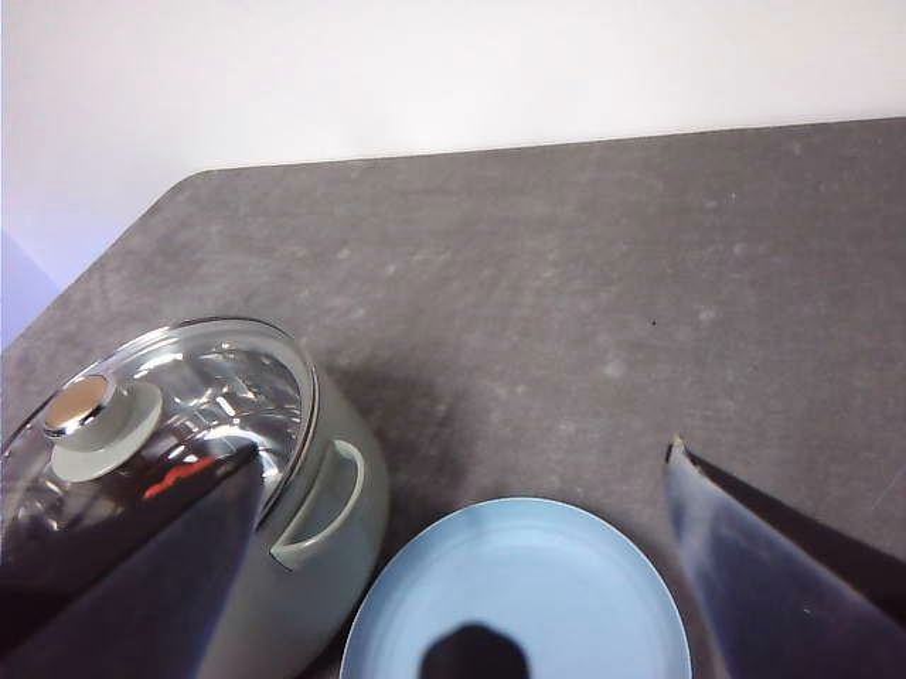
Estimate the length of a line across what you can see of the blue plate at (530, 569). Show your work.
Actual size ≈ 18.0 cm
Edge pixels: (373, 588), (666, 588)
Apparent size = 666 - 373 = 293 px
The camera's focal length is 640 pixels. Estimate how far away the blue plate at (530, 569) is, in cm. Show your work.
Distance from the camera = focal length × actual size / apparent size = 640 × 18.0 / 293 = 39.3 cm
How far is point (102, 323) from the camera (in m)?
0.778
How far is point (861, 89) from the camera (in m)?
0.612
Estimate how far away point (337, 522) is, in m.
0.333
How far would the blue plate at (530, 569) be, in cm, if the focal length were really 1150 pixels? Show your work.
Distance from the camera = focal length × actual size / apparent size = 1150 × 18.0 / 293 = 70.6 cm
